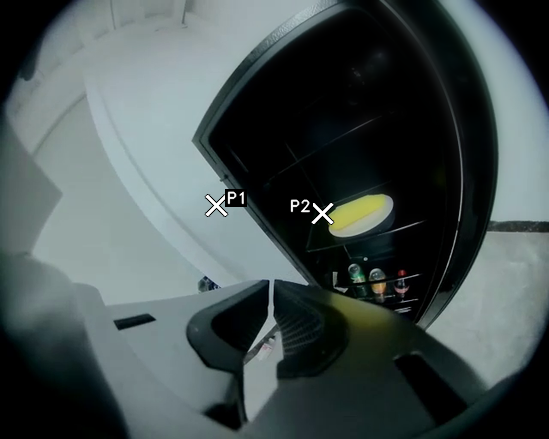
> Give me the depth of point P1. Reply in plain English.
It's 60.5 centimetres away.
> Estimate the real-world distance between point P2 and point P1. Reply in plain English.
Somewhere around 48.7 centimetres.
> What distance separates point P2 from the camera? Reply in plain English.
45.0 centimetres.
